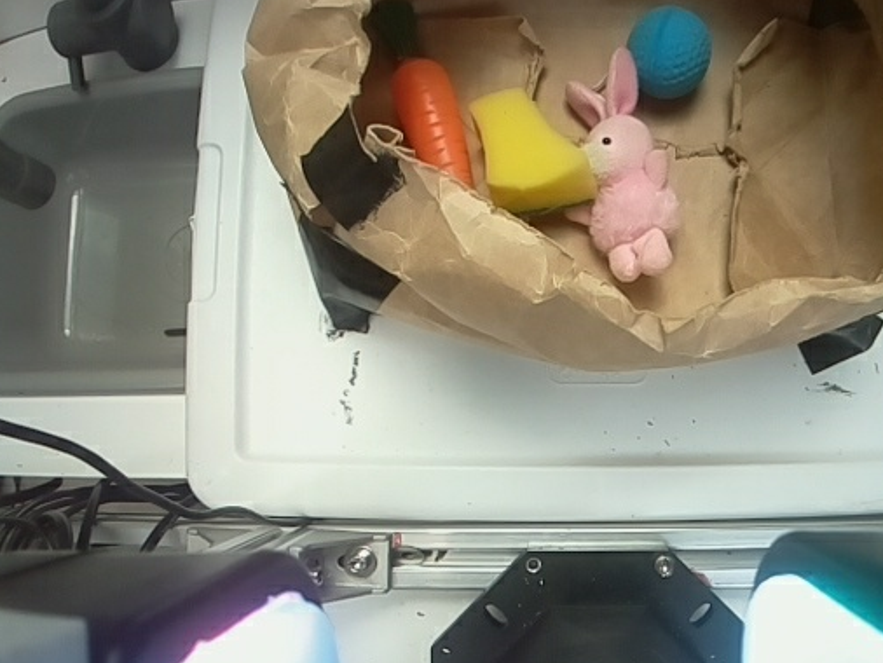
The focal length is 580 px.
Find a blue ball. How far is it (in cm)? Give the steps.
Pixel: (669, 42)
Endpoints: (660, 7), (684, 94)
Apparent size = √((684 − 660)² + (94 − 7)²) = 90 px
Actual size ≈ 4.0 cm
Depth = focal length × actual size ÷ apparent size = 580 × 4.0 ÷ 90 = 25.8 cm
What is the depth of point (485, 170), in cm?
24.9
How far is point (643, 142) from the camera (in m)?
0.254
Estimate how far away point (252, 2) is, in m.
0.294
